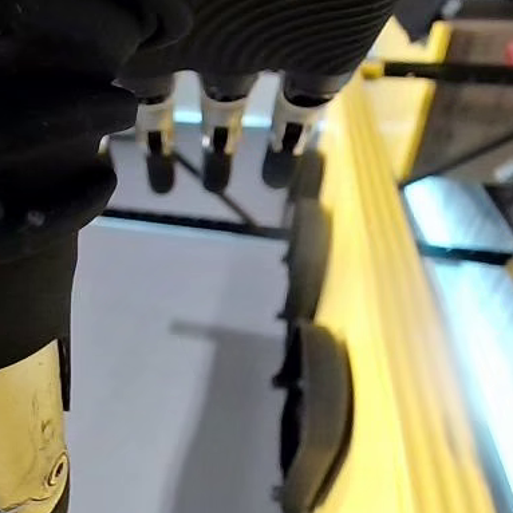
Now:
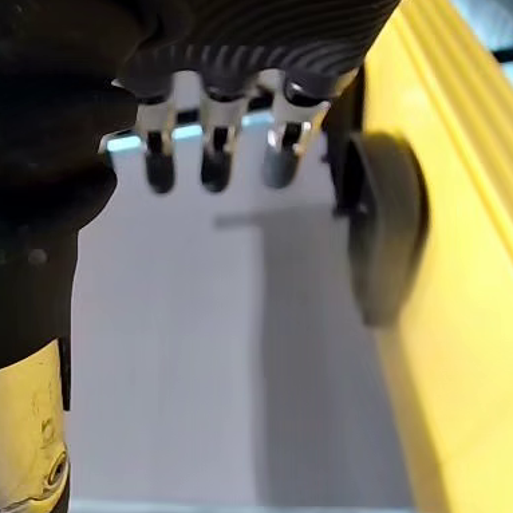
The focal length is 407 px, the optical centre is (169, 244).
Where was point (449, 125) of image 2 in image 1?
[380, 362]
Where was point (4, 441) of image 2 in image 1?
on the gripper
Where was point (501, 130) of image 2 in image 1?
[423, 389]
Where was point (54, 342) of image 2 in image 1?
on the gripper
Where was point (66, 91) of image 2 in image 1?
on the gripper
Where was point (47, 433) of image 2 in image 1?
on the gripper
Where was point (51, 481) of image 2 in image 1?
on the gripper
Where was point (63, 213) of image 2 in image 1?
on the gripper
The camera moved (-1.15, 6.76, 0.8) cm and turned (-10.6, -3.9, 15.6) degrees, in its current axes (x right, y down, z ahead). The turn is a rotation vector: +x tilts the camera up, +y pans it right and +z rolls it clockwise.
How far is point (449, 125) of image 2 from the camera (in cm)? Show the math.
Same point in image 1: (380, 362)
Lens distortion: small
Without the rotation = (380, 362) rotated by (10.6, 3.9, -15.6) degrees = (425, 223)
Shift in y = 223 - 125 = 98 px
Pixels from centre = 223 - 244 = -21 px
Depth = (focal length × move down - pixels from centre × move ahead) / shift = (407 × 6.76 - (-21) × 0.8) / 98 = (2751.32 - (-16.8)) / 98 = 2768.12 / 98 = 28.2 cm
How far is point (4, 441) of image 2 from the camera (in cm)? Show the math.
Same point in image 1: it moves with the camera, so can't triangulate
Depth by eye ≈ 7.6 cm
